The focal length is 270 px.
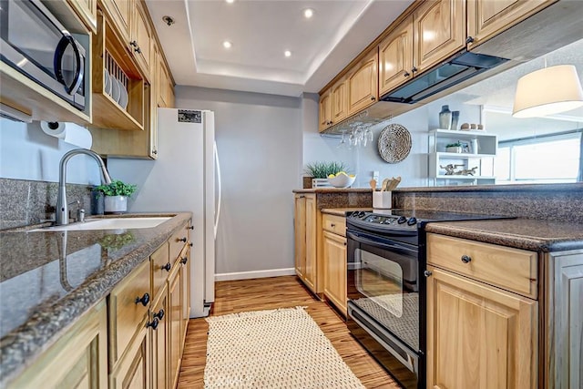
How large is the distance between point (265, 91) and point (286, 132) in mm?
573

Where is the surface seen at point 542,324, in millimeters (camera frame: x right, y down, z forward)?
(799, 415, 854)

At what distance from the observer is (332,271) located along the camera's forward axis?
244 cm

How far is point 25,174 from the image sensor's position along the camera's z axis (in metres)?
1.22

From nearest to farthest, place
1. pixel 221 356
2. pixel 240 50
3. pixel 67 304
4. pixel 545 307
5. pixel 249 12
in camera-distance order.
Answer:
pixel 67 304 < pixel 545 307 < pixel 221 356 < pixel 249 12 < pixel 240 50

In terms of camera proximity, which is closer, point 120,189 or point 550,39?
point 550,39

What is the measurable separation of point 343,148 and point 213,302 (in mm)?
2370

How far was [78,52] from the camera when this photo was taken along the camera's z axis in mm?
958

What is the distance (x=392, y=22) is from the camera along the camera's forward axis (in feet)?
6.85

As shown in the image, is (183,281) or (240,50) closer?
(183,281)

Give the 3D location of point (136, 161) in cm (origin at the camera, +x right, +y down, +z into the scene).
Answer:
(-129, -27, 223)

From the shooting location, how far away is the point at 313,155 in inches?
135

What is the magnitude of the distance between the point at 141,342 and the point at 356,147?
10.4 ft

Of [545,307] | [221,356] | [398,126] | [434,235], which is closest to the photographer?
[545,307]

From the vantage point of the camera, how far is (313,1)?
81.0 inches

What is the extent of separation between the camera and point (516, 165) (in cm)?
322

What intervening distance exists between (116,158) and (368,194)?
236cm

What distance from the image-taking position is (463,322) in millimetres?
1120

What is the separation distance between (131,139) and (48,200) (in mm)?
799

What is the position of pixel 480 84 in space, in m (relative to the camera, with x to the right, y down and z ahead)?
(2.07, -1.21, 2.94)

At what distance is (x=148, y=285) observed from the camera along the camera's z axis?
2.97 feet

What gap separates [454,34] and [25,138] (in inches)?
91.5

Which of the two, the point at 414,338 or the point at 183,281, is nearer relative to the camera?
the point at 414,338
